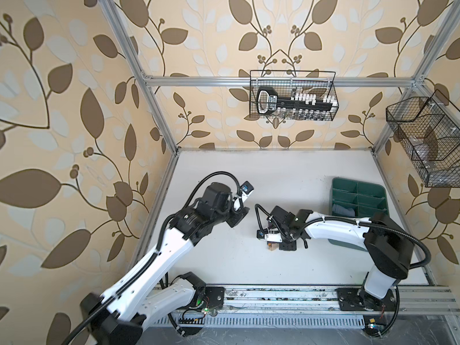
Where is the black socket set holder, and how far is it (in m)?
(298, 105), 0.843 m
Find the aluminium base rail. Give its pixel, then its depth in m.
(423, 306), 0.748 m
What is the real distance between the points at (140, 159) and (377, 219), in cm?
93.6
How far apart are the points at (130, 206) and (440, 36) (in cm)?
137.2
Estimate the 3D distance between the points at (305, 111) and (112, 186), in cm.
79.7
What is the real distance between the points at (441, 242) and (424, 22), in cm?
82.9
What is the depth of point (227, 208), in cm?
62.3
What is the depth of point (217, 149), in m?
1.241
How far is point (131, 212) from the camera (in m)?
0.883
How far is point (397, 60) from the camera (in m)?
0.877
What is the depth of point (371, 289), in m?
0.619
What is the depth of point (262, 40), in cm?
82.3
